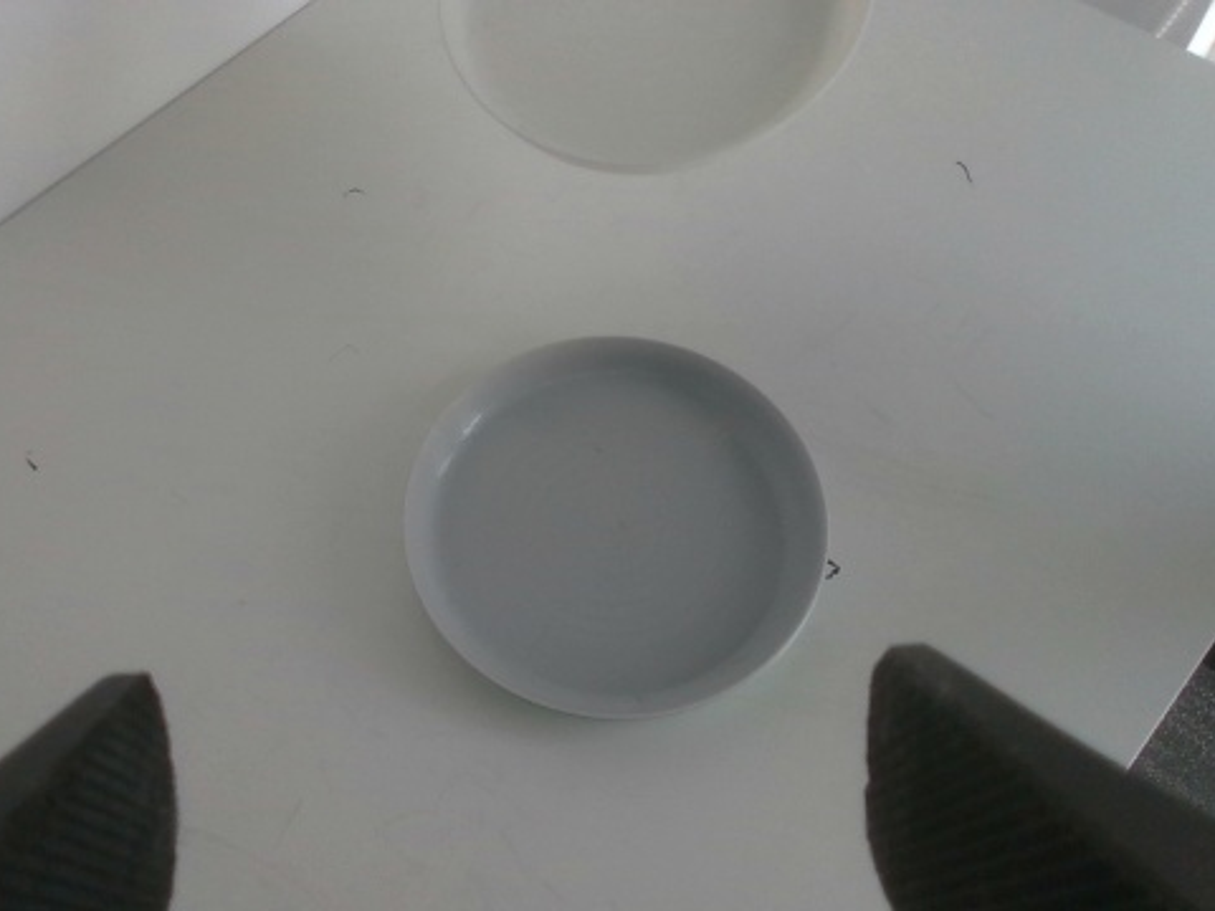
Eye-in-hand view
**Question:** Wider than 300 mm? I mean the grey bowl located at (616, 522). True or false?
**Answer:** False.

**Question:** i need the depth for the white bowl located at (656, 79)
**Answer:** 525 mm.

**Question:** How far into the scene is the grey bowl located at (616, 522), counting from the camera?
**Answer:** 523 mm.

